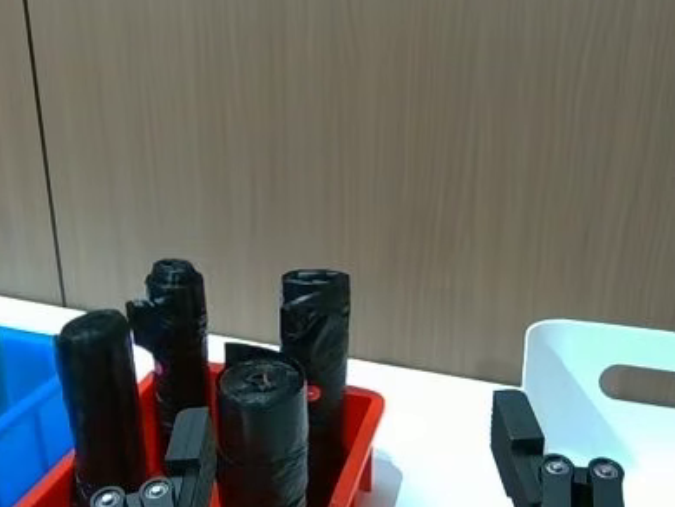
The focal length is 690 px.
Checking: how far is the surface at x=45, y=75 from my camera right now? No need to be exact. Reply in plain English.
Depth: 652 millimeters.
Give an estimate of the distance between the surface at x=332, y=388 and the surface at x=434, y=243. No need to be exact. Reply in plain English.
Approximately 193 millimeters.
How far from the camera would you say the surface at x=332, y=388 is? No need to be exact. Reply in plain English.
The surface at x=332, y=388 sits about 450 millimeters away.
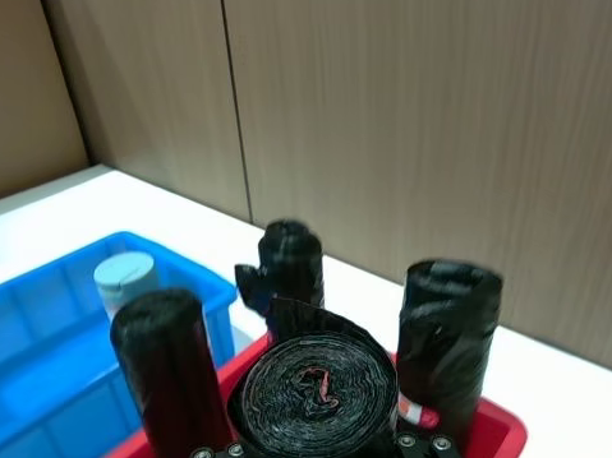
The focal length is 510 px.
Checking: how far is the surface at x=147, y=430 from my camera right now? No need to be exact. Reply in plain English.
Depth: 245 millimeters.
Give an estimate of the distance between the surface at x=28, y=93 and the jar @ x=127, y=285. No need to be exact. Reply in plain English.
Approximately 511 millimeters.
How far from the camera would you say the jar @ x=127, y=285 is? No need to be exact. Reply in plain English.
The jar @ x=127, y=285 sits about 397 millimeters away.
